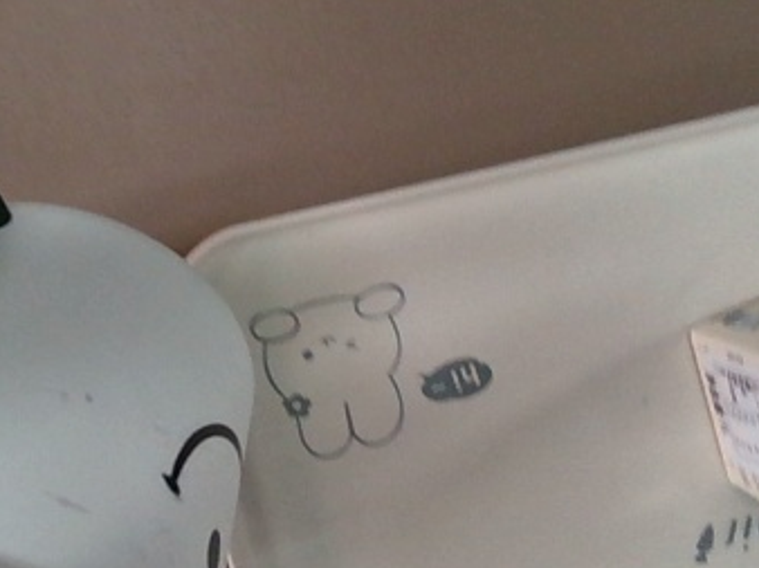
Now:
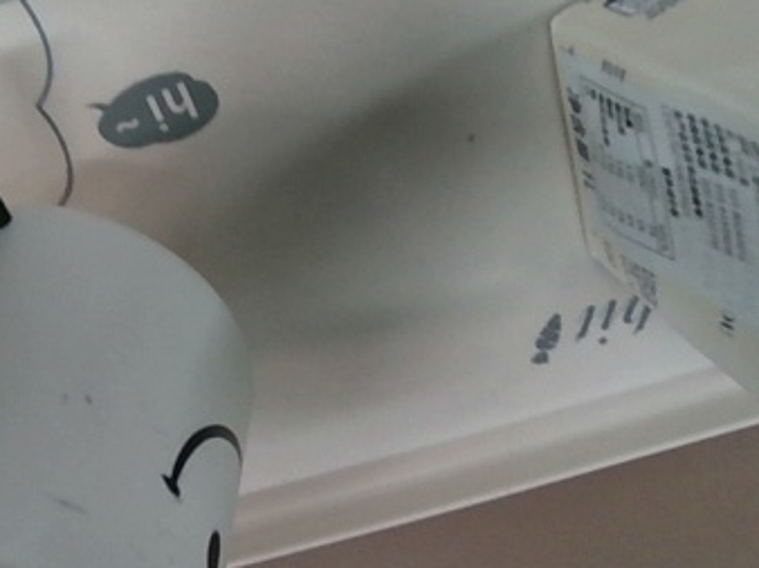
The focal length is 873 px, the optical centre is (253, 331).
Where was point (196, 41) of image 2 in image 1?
[482, 340]
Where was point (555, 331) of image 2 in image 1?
[710, 537]
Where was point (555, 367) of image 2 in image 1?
[712, 566]
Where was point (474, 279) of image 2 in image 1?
[651, 495]
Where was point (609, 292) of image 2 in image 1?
[747, 510]
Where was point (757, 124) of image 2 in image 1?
out of view
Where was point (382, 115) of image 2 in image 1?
[589, 385]
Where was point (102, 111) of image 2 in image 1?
[424, 379]
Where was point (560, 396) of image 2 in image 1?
out of view
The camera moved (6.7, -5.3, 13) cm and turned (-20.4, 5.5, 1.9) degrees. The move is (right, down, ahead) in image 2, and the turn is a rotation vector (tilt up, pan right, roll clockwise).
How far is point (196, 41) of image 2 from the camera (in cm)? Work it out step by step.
In image 1: (482, 340)
Lens distortion: small
Corrected for the turn = (482, 340) rotated by (20.4, -5.5, -1.9) degrees = (400, 13)
Disparity in x = 400 − 196 = 204 px
Pixels from centre = 400 − 253 = 147 px
Depth = (focal length × move right − pixels from centre × move ahead) / disparity = (873 × 6.7 − 147 × 13) / 204 = (5849.1 − 1911) / 204 = 3938.1 / 204 = 19.3 cm
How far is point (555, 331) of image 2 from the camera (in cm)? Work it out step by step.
In image 1: (710, 537)
Lens distortion: small
Corrected for the turn = (710, 537) rotated by (20.4, -5.5, -1.9) degrees = (602, 207)
Disparity in y = 207 − 331 = -124 px
Pixels from centre = 207 − 331 = -124 px
Depth = (focal length × move down − pixels from centre × move ahead) / disparity = (873 × (-5.3) − (-124) × 13) / (-124) = (-4626.9 − (-1612)) / (-124) = -3014.9 / (-124) = 24.3 cm
